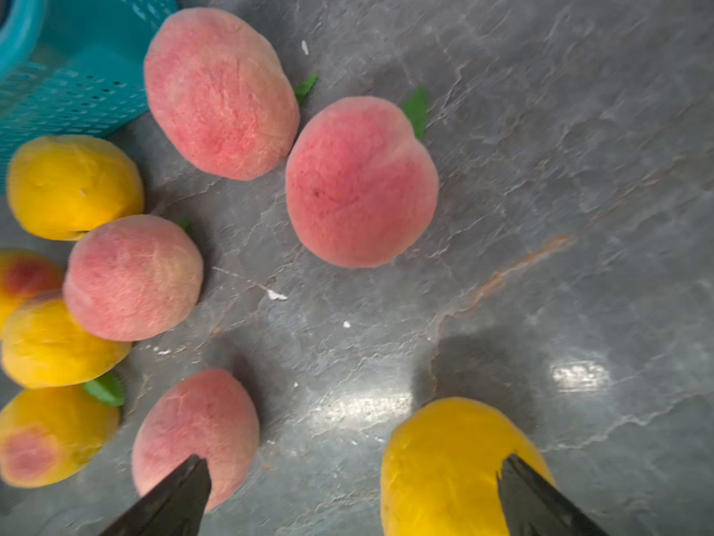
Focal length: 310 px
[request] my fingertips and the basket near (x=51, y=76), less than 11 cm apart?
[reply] no
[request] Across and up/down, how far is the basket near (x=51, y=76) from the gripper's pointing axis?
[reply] left by 16.9 cm, up by 9.6 cm
